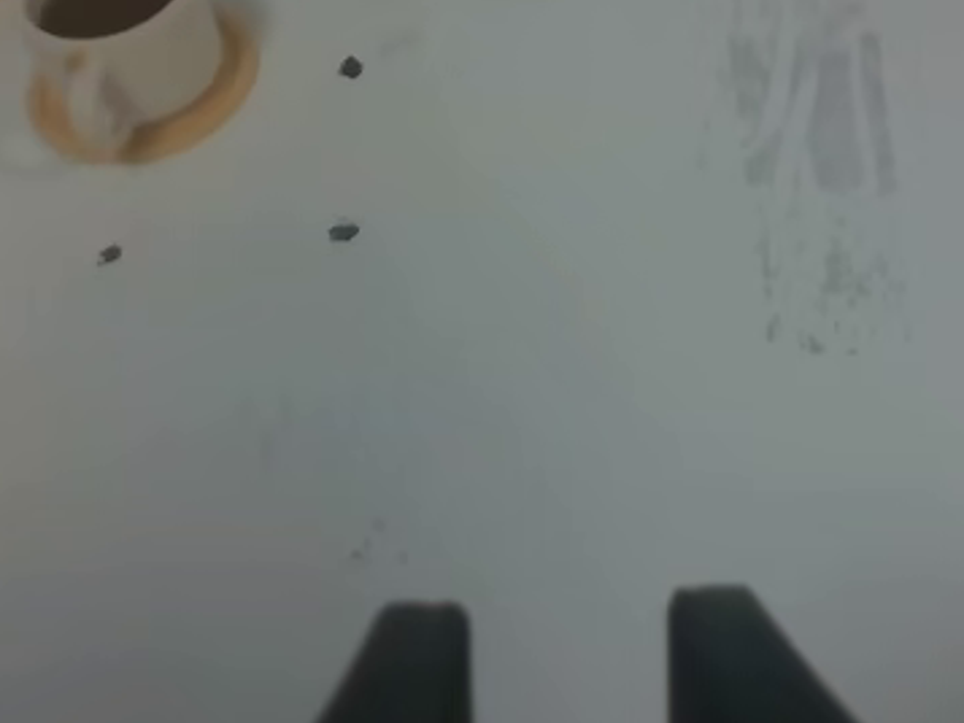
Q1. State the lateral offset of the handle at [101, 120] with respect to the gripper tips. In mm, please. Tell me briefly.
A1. 122 millimeters left, more or less.

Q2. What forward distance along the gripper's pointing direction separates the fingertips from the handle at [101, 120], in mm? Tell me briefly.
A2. 380 millimeters more.

